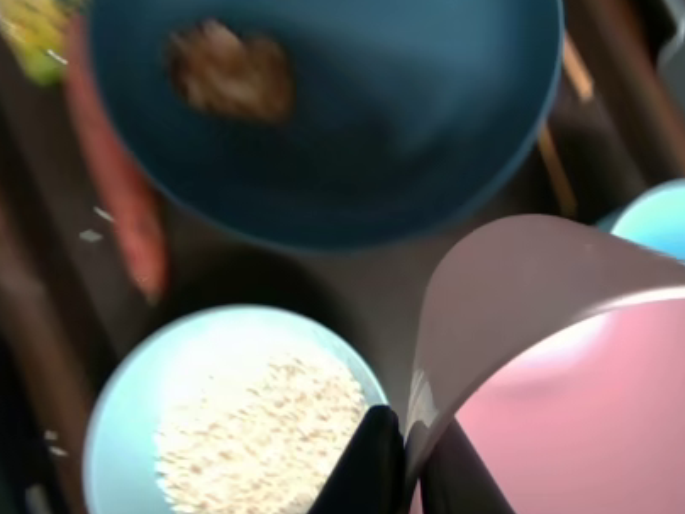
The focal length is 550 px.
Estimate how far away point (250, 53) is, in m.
0.247
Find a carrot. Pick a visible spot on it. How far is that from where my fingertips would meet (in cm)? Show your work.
Where the fingertips would meet: pixel (404, 434), depth ≈ 9.5 cm
Carrot: pixel (121, 182), depth ≈ 24.3 cm
Ahead = object depth − fingertip depth = 24.3 − 9.5 = 14.8 cm
Right of the fingertips ≈ -12.7 cm
Down from the fingertips ≈ -5.9 cm
Total distance = √(ahead² + right² + down²) = √(14.8² + (-12.7)² + (-5.9)²) = 20.4 cm
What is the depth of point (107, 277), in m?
0.259
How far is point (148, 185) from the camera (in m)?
0.249
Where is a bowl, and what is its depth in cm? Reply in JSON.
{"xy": [411, 17], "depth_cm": 27.9}
